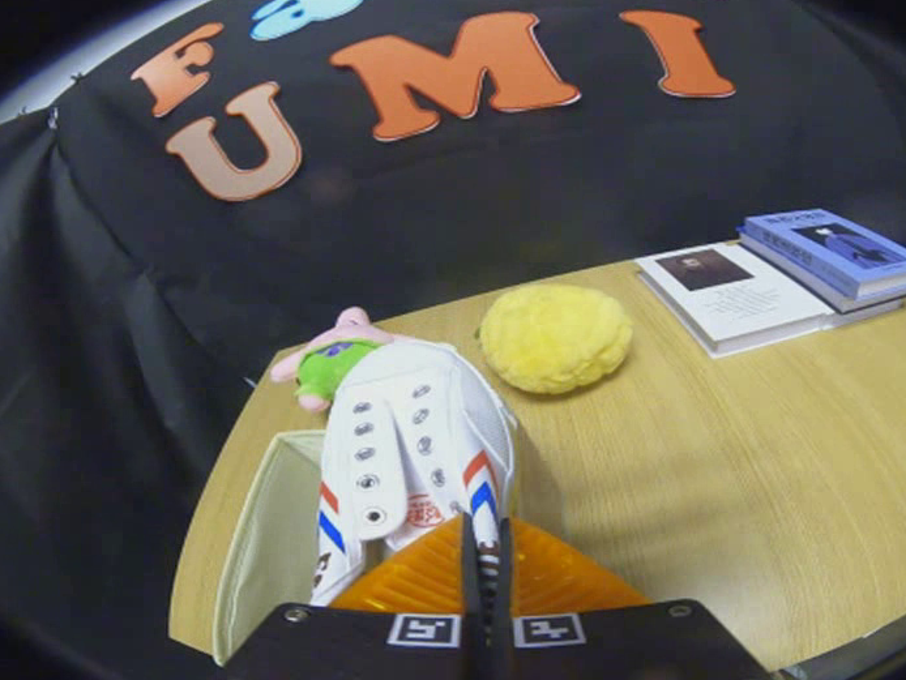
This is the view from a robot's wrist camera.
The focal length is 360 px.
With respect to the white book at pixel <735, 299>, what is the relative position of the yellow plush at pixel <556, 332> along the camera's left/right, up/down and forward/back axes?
left: 23.4cm / down: 4.1cm / back: 3.0cm
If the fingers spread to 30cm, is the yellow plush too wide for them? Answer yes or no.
no
